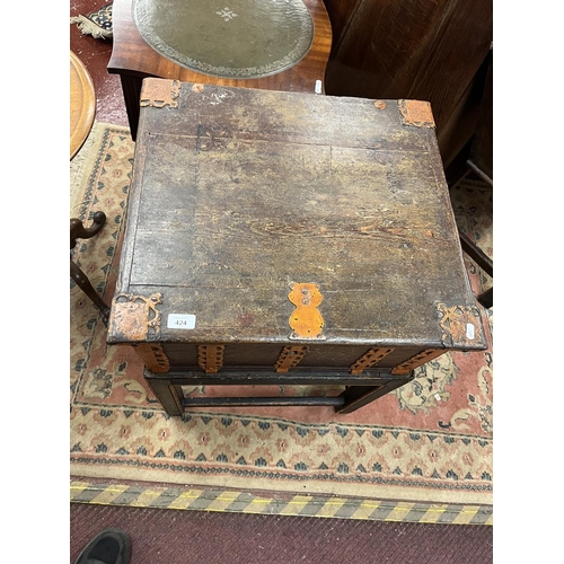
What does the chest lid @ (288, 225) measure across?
658 mm.

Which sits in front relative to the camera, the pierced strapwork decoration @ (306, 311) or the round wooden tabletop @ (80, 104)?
The pierced strapwork decoration.

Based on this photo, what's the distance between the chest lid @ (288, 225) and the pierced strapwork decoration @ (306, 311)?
187 mm.

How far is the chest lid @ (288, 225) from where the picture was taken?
1026 mm.

